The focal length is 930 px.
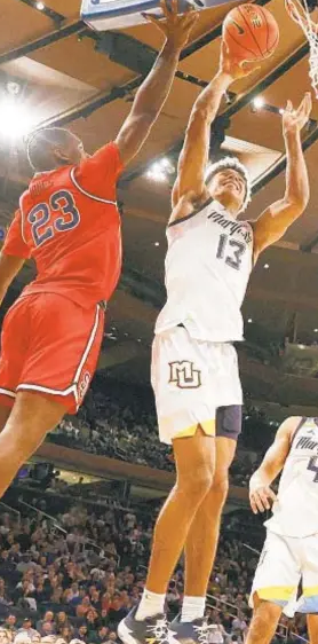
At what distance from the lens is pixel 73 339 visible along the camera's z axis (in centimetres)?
376

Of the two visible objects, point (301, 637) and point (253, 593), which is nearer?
point (253, 593)

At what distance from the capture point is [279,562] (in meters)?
4.73

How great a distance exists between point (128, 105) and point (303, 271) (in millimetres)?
2793

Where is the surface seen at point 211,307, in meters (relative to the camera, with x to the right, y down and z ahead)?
(0.23, -0.06, 4.09)

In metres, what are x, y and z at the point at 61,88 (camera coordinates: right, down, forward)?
(-0.78, -1.86, 7.54)

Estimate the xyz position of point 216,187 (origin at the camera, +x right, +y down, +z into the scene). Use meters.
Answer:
(0.27, -0.62, 4.32)

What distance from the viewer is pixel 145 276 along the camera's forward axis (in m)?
6.28

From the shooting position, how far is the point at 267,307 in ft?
24.1

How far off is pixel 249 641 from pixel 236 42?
2.86 m

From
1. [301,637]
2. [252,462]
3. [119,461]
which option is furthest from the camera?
[119,461]

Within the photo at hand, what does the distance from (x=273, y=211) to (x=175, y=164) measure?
1.41 metres

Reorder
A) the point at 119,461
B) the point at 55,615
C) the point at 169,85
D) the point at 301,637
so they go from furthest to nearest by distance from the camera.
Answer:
the point at 119,461 > the point at 55,615 > the point at 301,637 > the point at 169,85

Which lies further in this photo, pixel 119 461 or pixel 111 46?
pixel 119 461

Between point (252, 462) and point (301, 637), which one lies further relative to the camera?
point (301, 637)

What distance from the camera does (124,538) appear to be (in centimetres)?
944

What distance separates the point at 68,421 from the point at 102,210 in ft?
23.6

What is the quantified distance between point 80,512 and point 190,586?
25.8 ft

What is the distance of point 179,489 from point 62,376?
0.68 meters

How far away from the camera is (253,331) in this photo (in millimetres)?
6057

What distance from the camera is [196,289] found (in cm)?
411

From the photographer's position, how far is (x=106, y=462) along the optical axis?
459 inches

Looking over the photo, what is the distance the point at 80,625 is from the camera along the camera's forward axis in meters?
8.45
